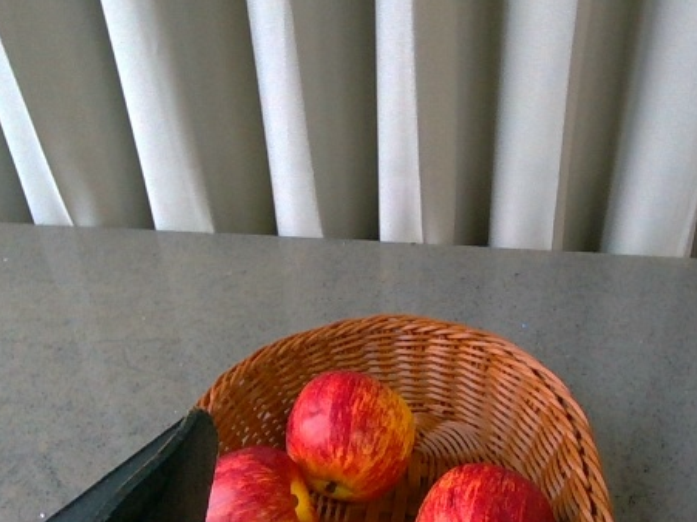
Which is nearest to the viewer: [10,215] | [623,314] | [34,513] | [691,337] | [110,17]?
[34,513]

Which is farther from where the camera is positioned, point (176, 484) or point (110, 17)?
point (110, 17)

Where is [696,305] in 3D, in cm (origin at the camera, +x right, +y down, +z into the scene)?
(33.1, 4.1, 55.7)

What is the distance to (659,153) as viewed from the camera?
0.59 meters

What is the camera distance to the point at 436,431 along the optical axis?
16.22 inches

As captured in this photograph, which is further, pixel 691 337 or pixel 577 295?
pixel 577 295

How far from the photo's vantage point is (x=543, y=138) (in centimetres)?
60.5

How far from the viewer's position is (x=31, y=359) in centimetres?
55.0

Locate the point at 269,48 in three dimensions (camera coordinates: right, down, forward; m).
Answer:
(-0.074, -0.203, 0.614)

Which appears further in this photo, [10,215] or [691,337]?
[10,215]

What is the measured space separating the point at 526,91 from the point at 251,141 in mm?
313

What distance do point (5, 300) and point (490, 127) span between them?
1.710 feet

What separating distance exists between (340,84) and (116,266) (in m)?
0.31

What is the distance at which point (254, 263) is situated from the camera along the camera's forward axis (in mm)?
676

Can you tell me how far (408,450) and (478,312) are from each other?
24.5 centimetres

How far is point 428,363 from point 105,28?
509 mm

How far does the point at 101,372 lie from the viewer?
0.53m

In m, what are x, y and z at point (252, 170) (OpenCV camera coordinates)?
(-0.111, -0.105, 0.744)

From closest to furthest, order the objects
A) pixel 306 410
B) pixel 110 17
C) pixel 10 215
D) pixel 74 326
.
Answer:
pixel 306 410 < pixel 74 326 < pixel 110 17 < pixel 10 215

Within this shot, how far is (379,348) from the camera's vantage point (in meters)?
0.44

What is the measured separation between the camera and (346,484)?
32.7 centimetres

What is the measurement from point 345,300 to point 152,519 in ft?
1.72

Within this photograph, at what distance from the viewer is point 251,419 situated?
39.8 centimetres
